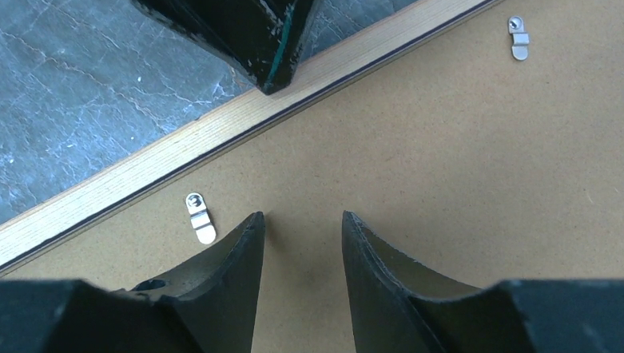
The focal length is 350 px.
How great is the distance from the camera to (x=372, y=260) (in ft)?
0.295

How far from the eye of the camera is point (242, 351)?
9.4cm

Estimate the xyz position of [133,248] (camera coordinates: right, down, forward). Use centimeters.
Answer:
(-7.9, 3.2, 15.1)

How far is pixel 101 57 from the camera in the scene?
6.56 inches

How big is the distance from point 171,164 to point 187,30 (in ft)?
0.213

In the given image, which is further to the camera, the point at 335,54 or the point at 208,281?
the point at 335,54

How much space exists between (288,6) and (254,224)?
0.073 m

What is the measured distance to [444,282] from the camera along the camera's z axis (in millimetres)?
74

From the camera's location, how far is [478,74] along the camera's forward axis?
0.556ft

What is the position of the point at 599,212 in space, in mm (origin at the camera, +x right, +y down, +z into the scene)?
(139, 17, 168)

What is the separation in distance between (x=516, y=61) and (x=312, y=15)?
117 mm

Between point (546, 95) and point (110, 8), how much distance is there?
8.67 inches

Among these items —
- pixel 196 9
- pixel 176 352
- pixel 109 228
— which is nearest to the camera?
pixel 176 352

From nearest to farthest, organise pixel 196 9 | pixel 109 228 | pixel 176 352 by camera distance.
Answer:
pixel 176 352 → pixel 196 9 → pixel 109 228

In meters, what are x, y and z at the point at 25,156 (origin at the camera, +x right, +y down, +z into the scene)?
(-0.136, -0.009, 0.160)

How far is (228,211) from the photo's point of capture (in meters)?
0.155

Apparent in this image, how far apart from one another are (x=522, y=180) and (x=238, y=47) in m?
0.143

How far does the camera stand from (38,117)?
0.162 metres

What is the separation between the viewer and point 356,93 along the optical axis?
0.538 feet

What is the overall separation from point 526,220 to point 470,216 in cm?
2.8

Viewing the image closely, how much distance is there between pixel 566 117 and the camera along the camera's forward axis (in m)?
0.171

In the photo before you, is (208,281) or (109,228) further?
(109,228)

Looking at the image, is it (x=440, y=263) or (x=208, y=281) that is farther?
(x=440, y=263)
